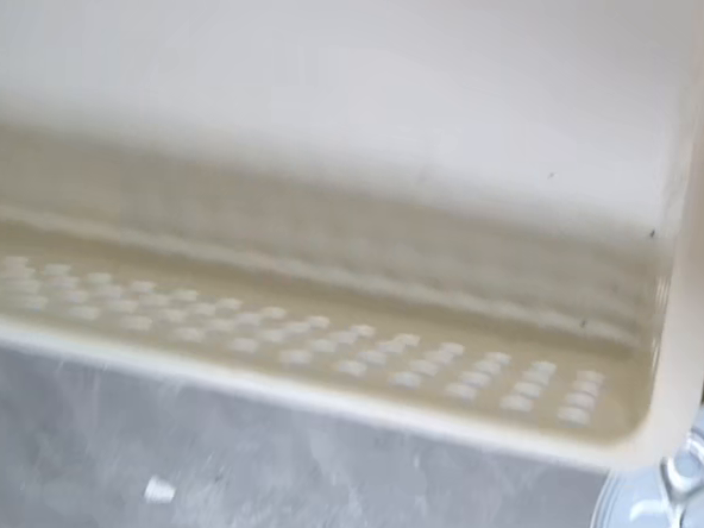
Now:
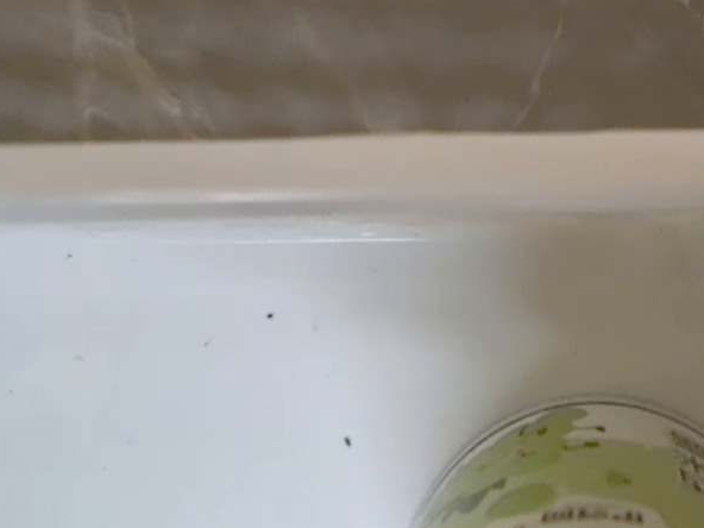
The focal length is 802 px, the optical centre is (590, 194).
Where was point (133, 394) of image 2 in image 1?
out of view
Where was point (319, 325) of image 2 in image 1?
out of view
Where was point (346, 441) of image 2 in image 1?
out of view
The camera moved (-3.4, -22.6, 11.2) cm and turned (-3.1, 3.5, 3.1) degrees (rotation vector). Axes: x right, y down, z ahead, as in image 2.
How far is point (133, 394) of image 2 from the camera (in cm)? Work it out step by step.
Match in image 1: out of view, so can't triangulate
Estimated depth ≈ 15.3 cm
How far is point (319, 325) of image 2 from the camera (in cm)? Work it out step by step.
Match in image 1: out of view, so can't triangulate
Estimated depth ≈ 15.2 cm
